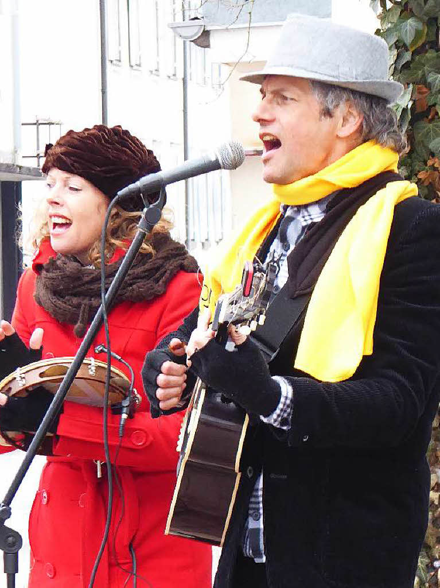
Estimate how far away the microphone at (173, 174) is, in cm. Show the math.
Edges: (120, 199), (243, 150)
Actual size parallel to the image plane ≈ 30.1 cm
Apparent size = √((243 - 120)² + (199 - 150)²) = 132 px
Focal length ≈ 1870 px
Depth = focal length × actual size / apparent size = 1870 × 30.1 / 132 = 426.4 cm
